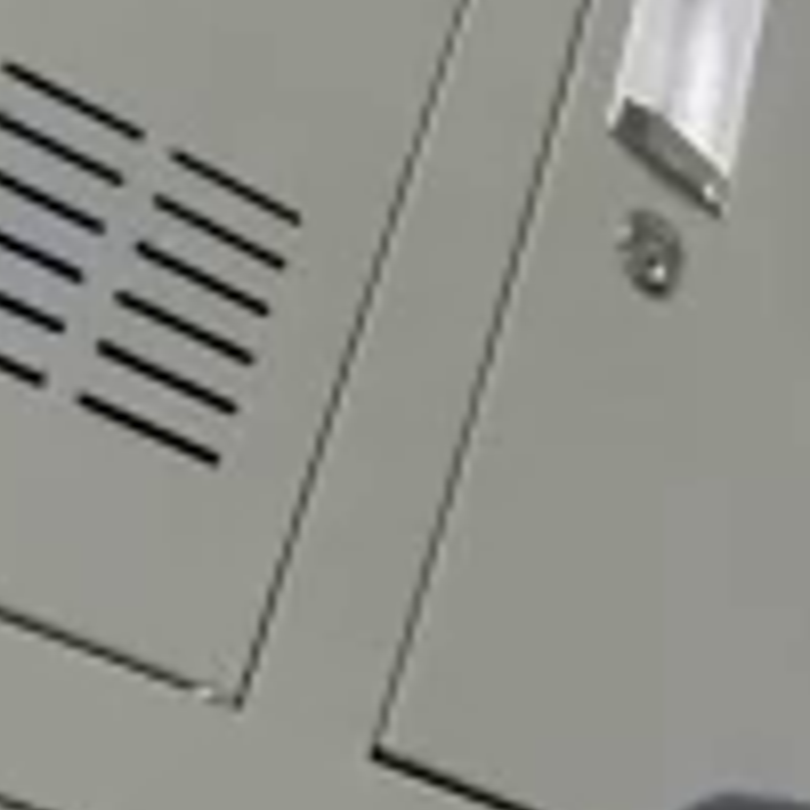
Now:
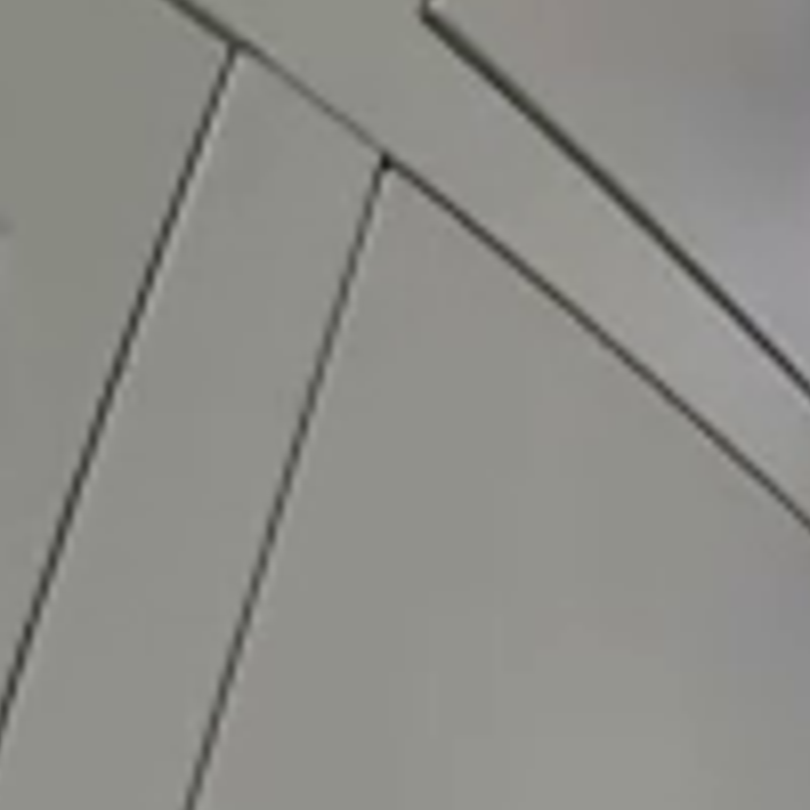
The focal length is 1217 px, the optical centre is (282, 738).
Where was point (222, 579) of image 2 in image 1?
out of view
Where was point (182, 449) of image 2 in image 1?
out of view
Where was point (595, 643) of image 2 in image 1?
out of view
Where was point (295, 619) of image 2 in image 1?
out of view
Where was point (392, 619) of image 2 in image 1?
out of view
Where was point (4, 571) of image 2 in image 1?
out of view
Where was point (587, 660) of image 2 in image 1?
out of view
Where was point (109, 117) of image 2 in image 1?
out of view
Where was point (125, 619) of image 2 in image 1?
out of view
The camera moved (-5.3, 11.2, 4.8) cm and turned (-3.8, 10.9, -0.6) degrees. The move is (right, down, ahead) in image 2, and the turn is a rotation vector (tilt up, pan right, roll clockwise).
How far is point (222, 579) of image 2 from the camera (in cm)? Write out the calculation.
Match in image 1: out of view, so can't triangulate
Depth: about 17.2 cm
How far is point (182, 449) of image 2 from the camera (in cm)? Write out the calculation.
Match in image 1: out of view, so can't triangulate
Depth: about 16.7 cm
